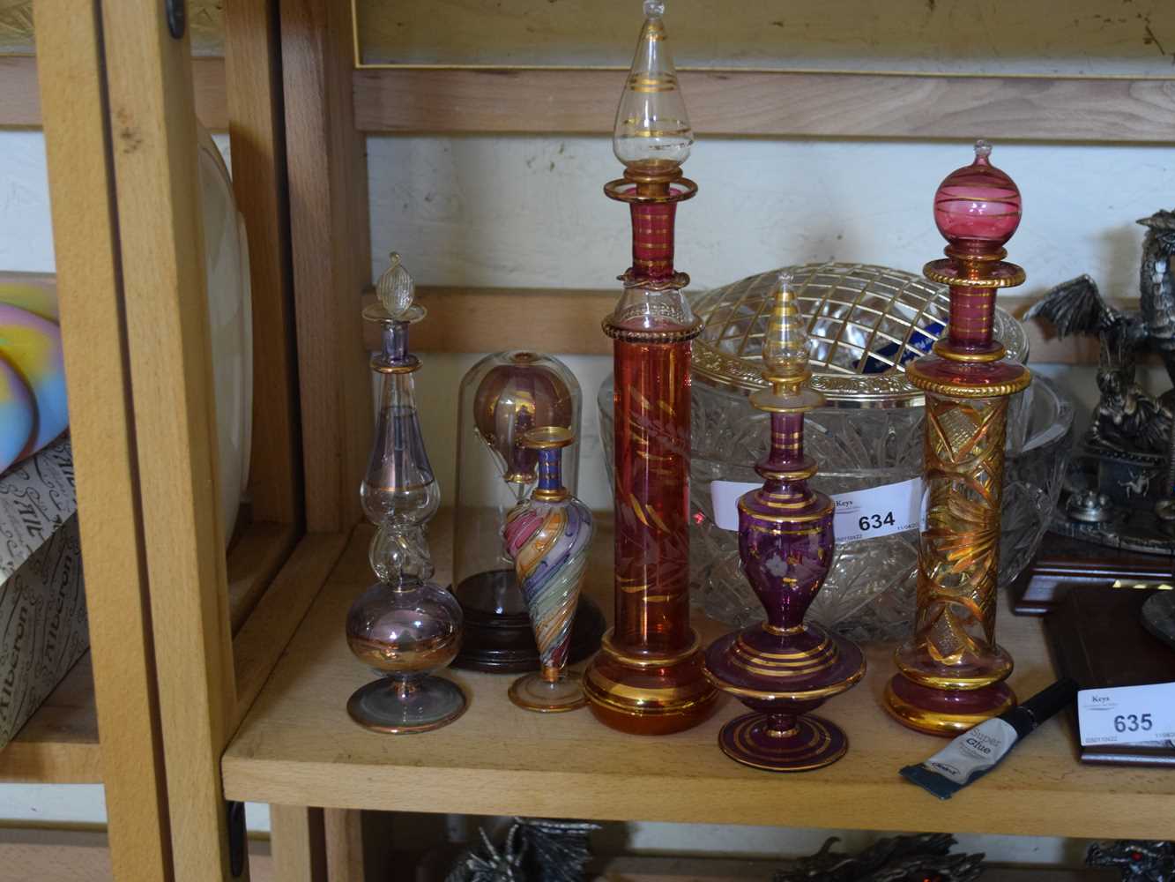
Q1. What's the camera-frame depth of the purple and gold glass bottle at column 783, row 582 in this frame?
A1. 69.8 centimetres

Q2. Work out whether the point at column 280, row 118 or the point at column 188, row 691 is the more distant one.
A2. the point at column 280, row 118

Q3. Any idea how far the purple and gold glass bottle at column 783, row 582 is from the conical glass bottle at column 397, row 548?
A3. 14.7 centimetres

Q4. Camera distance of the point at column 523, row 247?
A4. 92.7 centimetres

